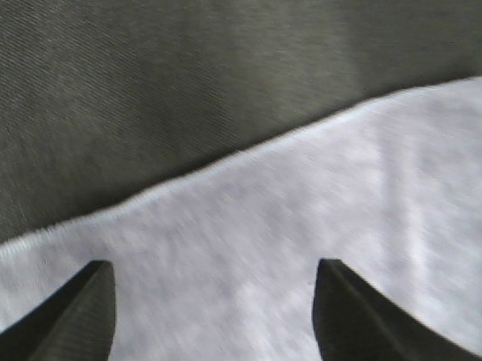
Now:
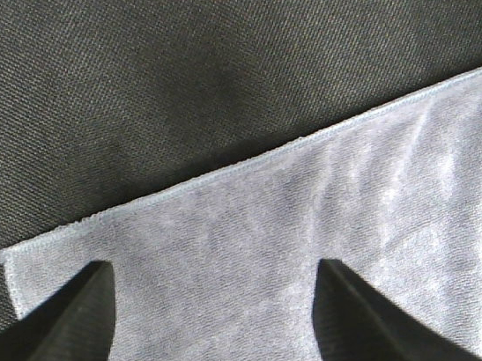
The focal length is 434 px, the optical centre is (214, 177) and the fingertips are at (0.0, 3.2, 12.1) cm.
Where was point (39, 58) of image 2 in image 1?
[20, 79]
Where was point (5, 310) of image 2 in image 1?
out of view
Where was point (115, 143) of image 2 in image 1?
[89, 157]
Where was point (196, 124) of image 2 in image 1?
[163, 139]
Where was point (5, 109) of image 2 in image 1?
out of view
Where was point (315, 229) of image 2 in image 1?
[265, 234]
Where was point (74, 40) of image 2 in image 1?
[52, 64]
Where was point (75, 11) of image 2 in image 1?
[53, 38]
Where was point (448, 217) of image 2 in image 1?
[383, 223]
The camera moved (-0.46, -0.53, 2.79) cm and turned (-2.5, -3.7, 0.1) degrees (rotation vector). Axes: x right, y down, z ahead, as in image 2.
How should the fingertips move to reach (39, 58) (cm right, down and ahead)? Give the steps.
In image 1: (20, 79)
Lens distortion: small
With the camera's turn undone = (20, 79) rotated by (2.5, 3.7, -0.1) degrees = (51, 62)
Disparity in x = 51 - 39 = 12 px
Pixels from centre = 51 - 214 = -163 px
Depth = (focal length * move right - pixels from centre * move ahead) / disparity = (434 * (-0.46) - (-163) * 2.79) / 12 = (-199.64 - (-454.77)) / 12 = 255.13 / 12 = 21.3 cm
Right of the camera = (x - centre x) * depth / focal length = (39 - 214) * 21.3 / 434 = -8.6 cm
Down from the camera = (y - centre y) * depth / focal length = (58 - 177) * 21.3 / 434 = -5.8 cm
Offset = (right, down, depth) - fingertips = (-8.6, -5.8, 21.3) - (0.0, 3.2, 12.1) = (-8.6, -9.0, 9.2) cm
Is that point where the fingertips would close? no
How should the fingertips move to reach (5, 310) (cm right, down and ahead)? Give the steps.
In image 1: out of view, so can't triangulate
Depth: about 21.0 cm
Right of the camera = (x - centre x) * depth / focal length = (5 - 214) * 21.0 / 434 = -10.1 cm
Down from the camera = (y - centre y) * depth / focal length = (310 - 177) * 21.0 / 434 = 6.4 cm
Offset = (right, down, depth) - fingertips = (-10.1, 6.4, 21.0) - (0.0, 3.2, 12.1) = (-10.1, 3.2, 8.9) cm
Is that point where the fingertips would close? no
